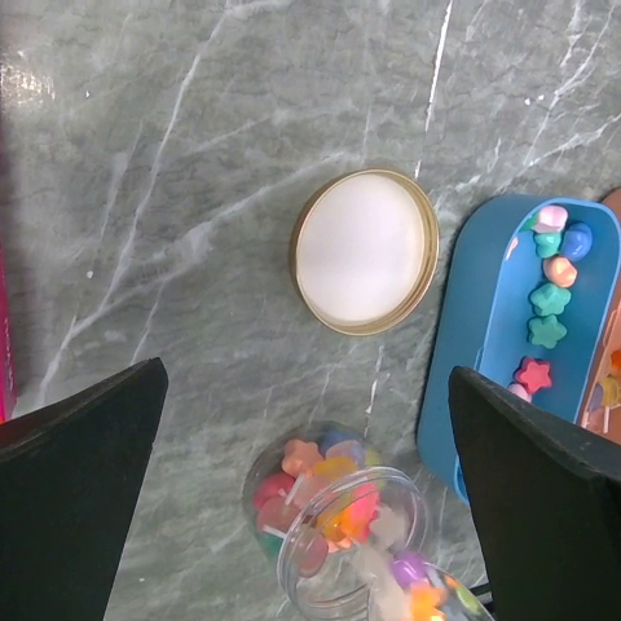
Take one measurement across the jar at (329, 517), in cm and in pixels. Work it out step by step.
True size ≈ 7.2 cm
Endpoints: (277, 576), (381, 462)
Size in pixels = √((381 − 277)² + (576 − 462)²) = 154 px
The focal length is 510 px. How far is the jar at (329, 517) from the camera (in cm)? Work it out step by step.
Depth = focal length × true size ÷ size in pixels = 510 × 7.2 ÷ 154 = 23.8 cm
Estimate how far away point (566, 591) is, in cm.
7.7
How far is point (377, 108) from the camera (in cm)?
24.7
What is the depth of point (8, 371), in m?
0.188
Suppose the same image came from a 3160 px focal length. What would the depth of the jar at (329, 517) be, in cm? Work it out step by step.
Depth = focal length × true size ÷ size in pixels = 3160 × 7.2 ÷ 154 = 147.7 cm
